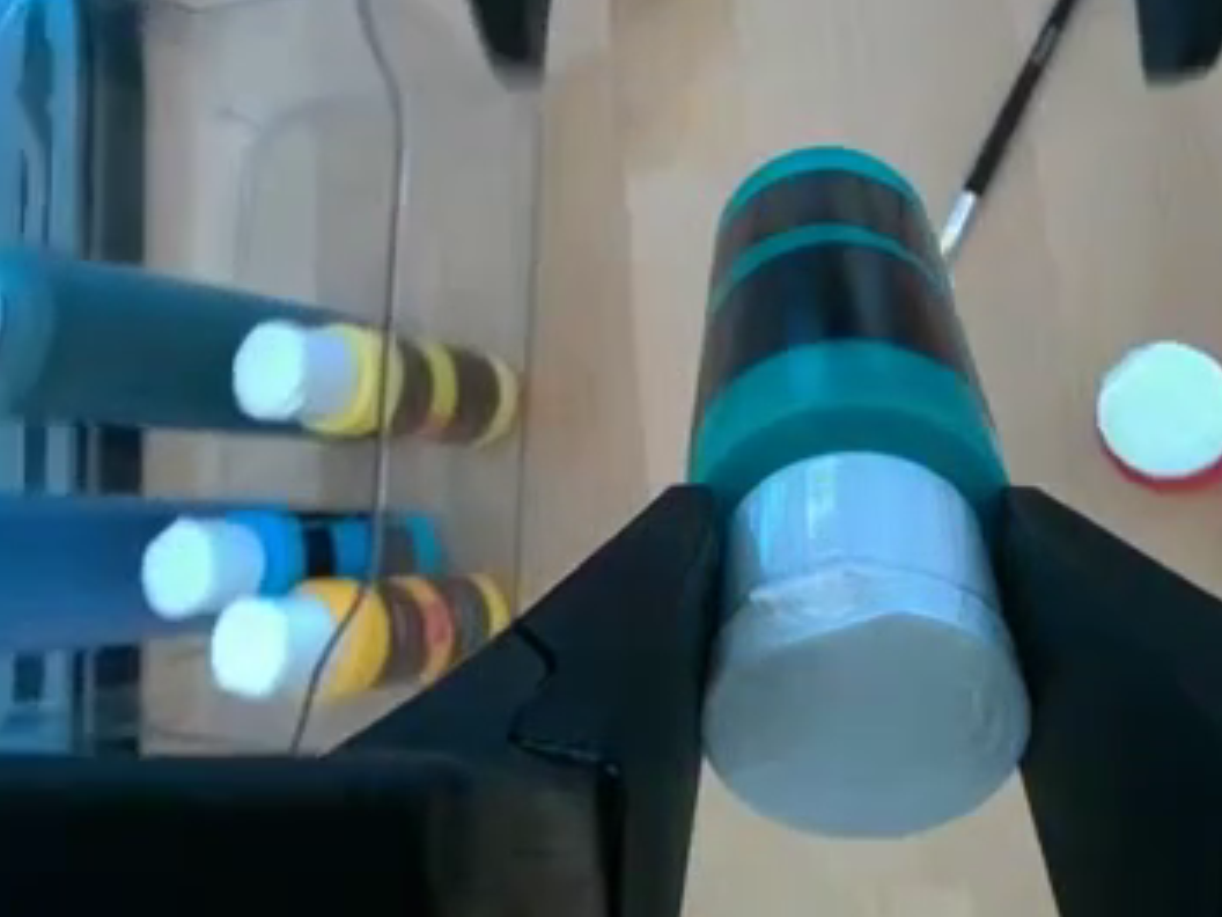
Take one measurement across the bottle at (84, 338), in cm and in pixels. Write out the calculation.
Real size ≈ 4.5 cm
Edges: (69, 417), (99, 264)
Apparent size = √((99 - 69)² + (417 - 264)²) = 156 px
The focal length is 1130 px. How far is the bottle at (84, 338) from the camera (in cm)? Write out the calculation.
Depth = focal length · real size / apparent size = 1130 · 4.5 / 156 = 32.6 cm
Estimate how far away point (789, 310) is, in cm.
12.2
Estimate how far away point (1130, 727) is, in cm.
7.3
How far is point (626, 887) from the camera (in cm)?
6.5
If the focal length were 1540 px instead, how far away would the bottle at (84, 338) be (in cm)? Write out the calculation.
Depth = focal length · real size / apparent size = 1540 · 4.5 / 156 = 44.4 cm
